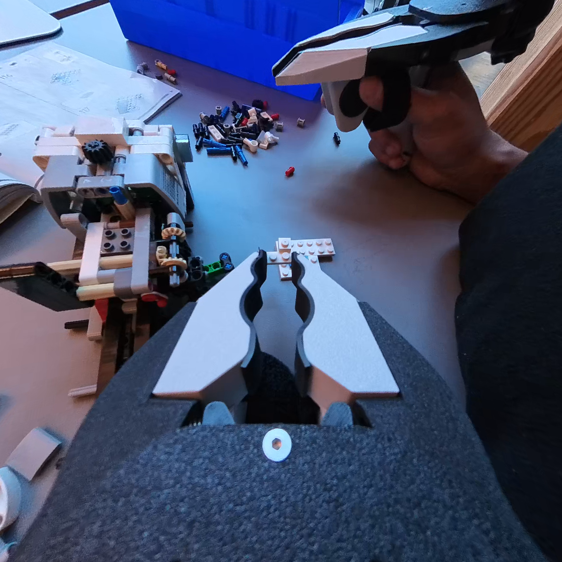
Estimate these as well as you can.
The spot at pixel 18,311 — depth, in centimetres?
15.0 centimetres
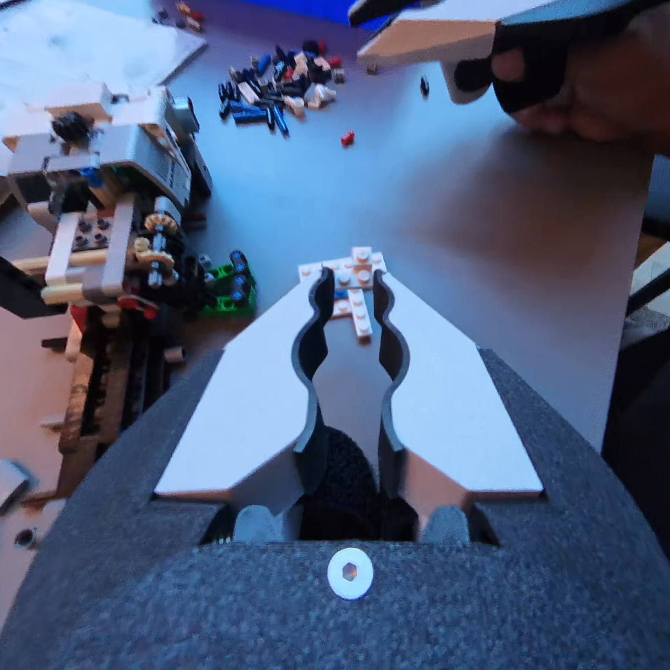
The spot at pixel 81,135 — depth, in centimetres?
16.9 centimetres
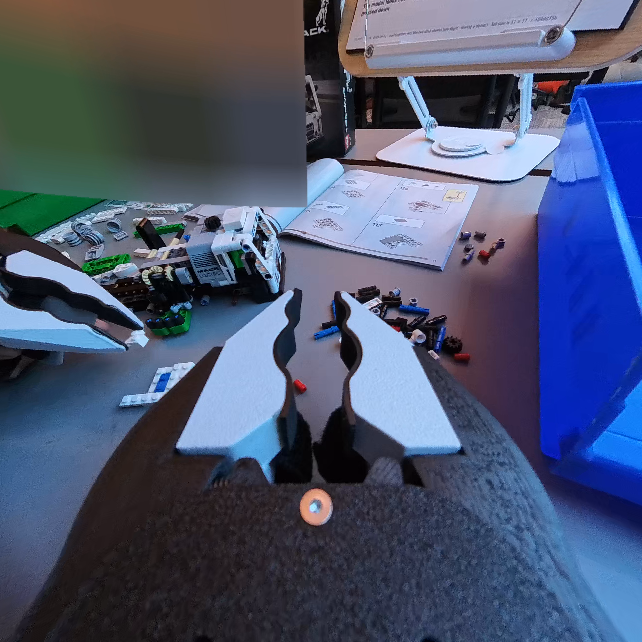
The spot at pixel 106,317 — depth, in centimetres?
20.1 centimetres
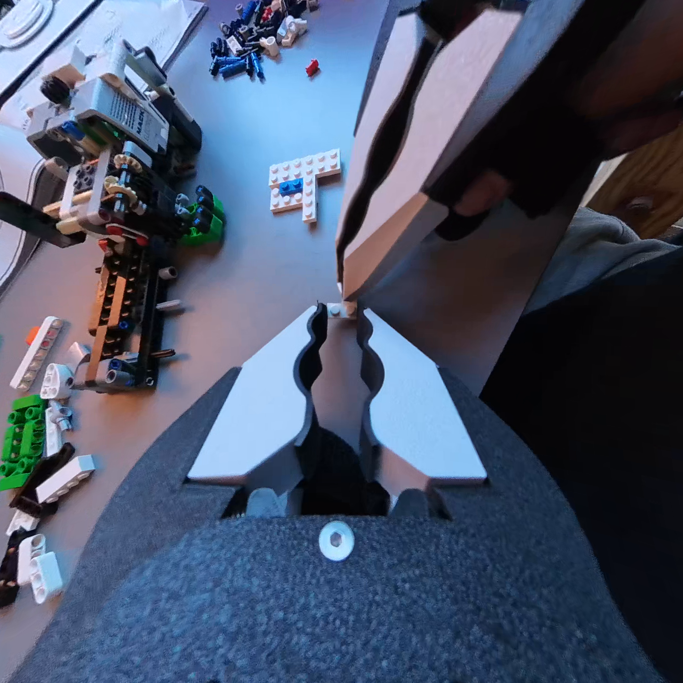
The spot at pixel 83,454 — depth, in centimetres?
17.7 centimetres
